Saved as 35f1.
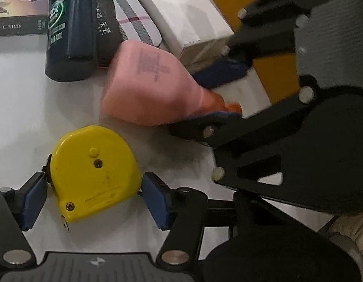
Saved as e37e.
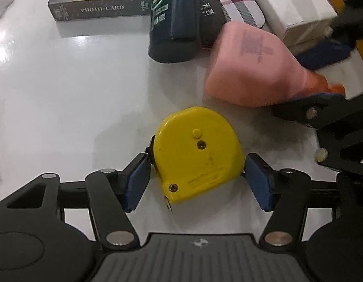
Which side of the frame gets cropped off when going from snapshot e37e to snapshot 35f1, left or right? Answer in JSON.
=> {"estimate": "left"}
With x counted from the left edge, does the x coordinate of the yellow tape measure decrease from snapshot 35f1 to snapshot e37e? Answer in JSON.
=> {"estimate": "no"}
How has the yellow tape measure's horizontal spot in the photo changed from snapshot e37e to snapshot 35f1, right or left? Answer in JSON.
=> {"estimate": "left"}
